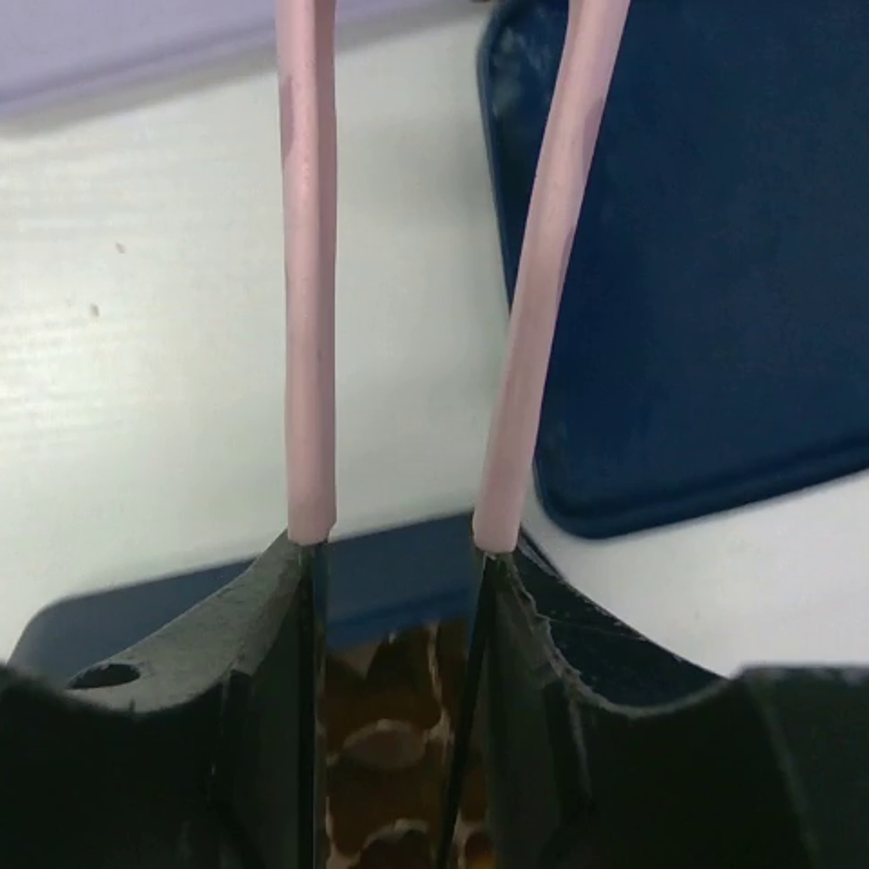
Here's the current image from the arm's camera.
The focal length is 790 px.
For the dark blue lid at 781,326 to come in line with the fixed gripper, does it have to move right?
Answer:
nope
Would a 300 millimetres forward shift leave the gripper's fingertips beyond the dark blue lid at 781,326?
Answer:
yep
